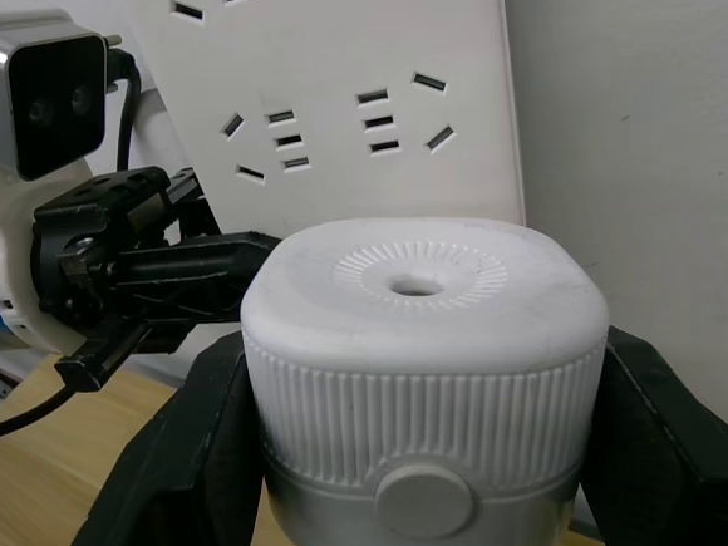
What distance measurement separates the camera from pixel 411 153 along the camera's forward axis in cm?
10.9

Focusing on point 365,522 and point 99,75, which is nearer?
point 365,522

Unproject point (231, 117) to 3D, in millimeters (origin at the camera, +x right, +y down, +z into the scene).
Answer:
(-32, -37, 118)

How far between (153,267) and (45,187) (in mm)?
49

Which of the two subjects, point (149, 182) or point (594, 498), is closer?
point (594, 498)

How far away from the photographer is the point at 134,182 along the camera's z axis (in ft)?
0.51

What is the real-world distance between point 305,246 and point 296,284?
0.02 m

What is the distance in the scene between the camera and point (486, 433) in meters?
0.06

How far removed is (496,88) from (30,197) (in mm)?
138

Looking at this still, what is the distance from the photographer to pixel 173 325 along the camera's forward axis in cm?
14.7

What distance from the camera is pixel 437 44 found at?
0.09 meters

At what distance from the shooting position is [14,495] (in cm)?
40.8

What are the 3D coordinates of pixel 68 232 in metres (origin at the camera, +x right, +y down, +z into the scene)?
(-0.086, -0.012, 0.143)

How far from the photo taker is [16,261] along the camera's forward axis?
143 mm

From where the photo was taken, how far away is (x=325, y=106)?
0.354 ft

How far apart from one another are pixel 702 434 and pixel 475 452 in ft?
0.09

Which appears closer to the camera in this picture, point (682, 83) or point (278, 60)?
point (278, 60)

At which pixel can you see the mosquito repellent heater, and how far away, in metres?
[419, 392], 0.062 metres
